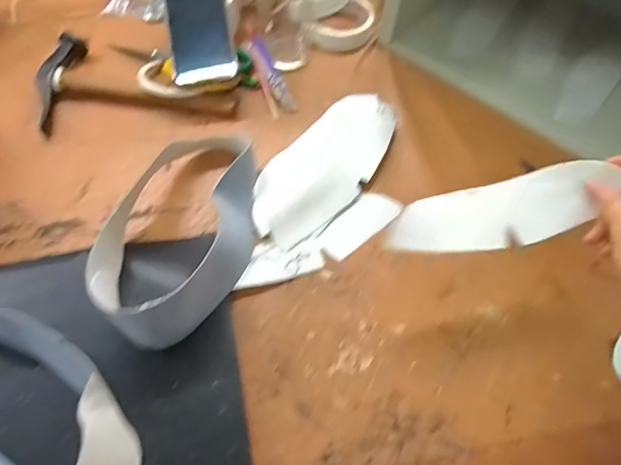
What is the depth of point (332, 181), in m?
0.509
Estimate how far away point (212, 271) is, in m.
0.391
